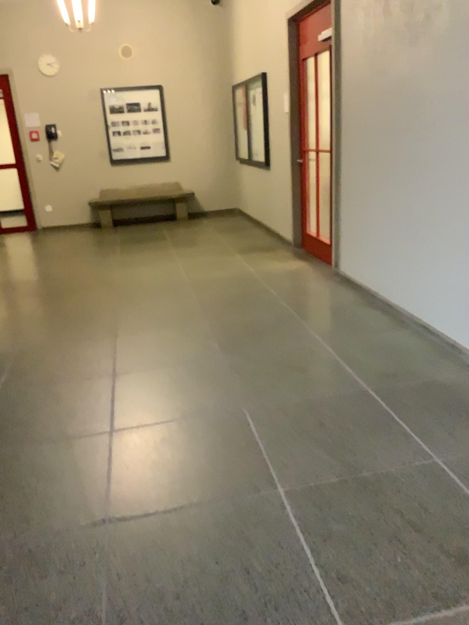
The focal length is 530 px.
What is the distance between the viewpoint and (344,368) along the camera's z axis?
3115 mm

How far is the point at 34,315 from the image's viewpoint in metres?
4.43

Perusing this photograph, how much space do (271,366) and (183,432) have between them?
2.72 feet

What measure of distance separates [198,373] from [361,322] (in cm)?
133

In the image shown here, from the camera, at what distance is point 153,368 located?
328cm

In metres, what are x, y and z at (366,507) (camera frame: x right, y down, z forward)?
(0.50, 0.76, 1.98)

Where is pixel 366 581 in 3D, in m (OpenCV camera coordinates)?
(0.42, 0.88, 1.67)

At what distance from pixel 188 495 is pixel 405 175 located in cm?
254

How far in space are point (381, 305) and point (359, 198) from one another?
0.92 metres

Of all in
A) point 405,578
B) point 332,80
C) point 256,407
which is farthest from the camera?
point 332,80

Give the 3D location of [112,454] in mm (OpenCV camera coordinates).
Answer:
(-563, 691, 2441)

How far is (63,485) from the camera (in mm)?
2252

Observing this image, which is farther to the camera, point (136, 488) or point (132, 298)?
point (132, 298)

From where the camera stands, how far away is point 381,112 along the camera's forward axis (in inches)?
147

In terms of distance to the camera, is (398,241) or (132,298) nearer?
(398,241)

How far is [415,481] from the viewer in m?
2.11

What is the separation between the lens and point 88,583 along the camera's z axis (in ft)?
5.72

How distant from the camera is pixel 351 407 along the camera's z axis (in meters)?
2.69

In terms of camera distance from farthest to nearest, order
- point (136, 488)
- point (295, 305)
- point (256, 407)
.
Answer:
point (295, 305), point (256, 407), point (136, 488)

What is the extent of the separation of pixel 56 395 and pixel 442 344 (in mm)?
2358

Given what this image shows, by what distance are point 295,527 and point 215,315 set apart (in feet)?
7.77

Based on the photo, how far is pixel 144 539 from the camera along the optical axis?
1.92 m

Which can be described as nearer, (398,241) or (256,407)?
(256,407)
